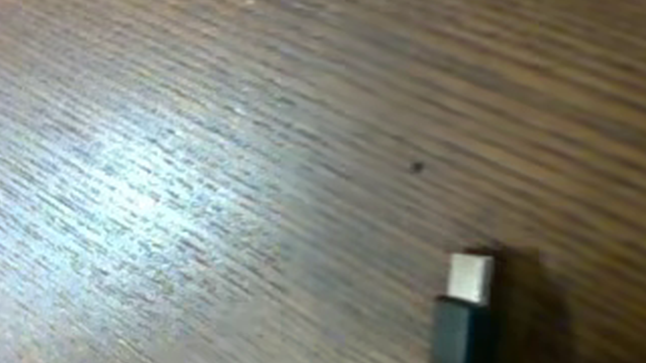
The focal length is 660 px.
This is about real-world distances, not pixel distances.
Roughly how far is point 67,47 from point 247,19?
5.0 cm

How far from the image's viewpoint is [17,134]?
161 millimetres

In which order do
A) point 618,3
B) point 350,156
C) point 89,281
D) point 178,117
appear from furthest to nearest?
point 89,281 > point 178,117 > point 350,156 > point 618,3

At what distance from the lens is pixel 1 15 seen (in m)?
0.160

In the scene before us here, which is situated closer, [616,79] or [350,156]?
[616,79]

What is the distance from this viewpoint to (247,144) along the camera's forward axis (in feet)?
0.396

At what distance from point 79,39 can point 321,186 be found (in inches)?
2.66

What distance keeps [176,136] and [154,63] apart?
15mm

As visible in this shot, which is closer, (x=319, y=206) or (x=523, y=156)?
(x=523, y=156)

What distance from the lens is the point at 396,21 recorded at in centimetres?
10.1

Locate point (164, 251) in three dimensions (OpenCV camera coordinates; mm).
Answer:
(-31, 14, 137)

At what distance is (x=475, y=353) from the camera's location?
91 millimetres

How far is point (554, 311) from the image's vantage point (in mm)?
91

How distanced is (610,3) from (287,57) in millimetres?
54

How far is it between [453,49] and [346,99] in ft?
0.067

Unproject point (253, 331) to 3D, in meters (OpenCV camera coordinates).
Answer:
(-0.013, 0.028, 0.125)

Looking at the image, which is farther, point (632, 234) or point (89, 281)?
point (89, 281)

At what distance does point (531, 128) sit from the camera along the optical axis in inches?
3.55

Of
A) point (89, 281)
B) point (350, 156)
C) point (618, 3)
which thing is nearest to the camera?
point (618, 3)

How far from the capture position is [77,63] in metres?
0.146

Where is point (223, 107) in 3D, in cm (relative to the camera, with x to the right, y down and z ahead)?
(-1.8, -1.4, 12.3)

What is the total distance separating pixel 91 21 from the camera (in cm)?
14.1

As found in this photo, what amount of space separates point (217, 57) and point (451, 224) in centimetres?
5.4
